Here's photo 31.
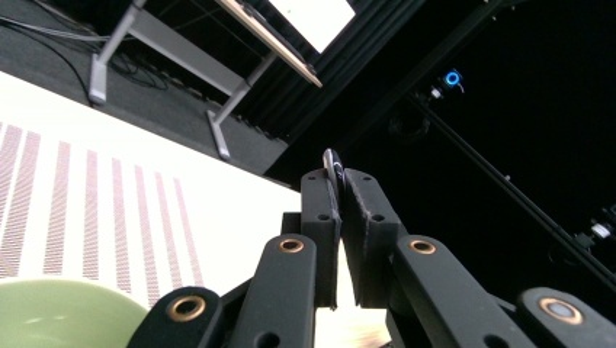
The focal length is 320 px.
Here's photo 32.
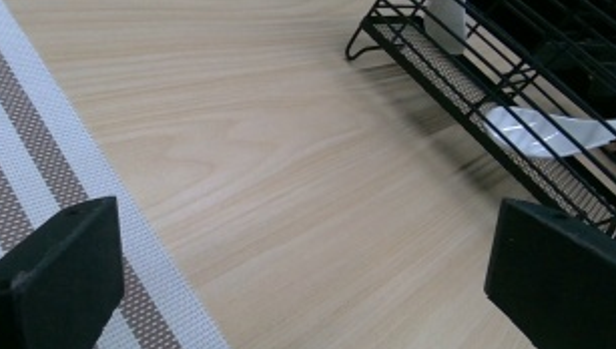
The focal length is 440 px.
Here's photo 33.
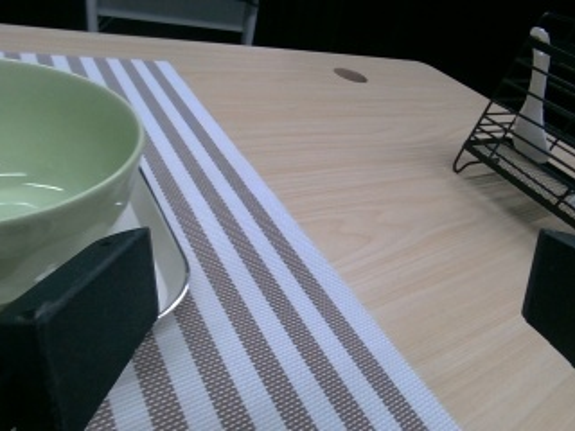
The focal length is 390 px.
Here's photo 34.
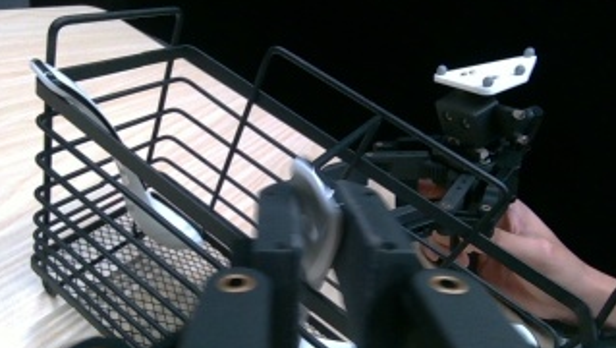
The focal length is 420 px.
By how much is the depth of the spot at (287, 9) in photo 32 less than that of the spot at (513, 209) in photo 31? 90 cm
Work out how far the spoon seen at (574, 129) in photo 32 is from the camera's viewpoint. approximately 27 cm
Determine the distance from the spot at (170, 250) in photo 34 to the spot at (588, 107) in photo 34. approximately 101 cm
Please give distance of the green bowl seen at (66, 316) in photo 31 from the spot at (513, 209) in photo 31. approximately 144 cm
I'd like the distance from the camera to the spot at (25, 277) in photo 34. approximately 21 cm
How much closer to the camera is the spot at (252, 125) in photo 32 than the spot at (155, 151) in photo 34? 10 cm
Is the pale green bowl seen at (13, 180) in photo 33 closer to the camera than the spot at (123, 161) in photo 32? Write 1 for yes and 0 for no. 0
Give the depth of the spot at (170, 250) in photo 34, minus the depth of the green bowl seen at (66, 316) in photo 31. 11 cm
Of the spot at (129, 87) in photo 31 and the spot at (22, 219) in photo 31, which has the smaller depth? the spot at (22, 219) in photo 31
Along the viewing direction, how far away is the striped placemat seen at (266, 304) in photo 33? approximately 20 cm
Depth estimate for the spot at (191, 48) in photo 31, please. approximately 176 cm
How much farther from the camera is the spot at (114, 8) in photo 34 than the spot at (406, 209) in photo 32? 118 cm
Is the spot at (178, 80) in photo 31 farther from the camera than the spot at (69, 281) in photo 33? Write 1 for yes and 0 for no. 1
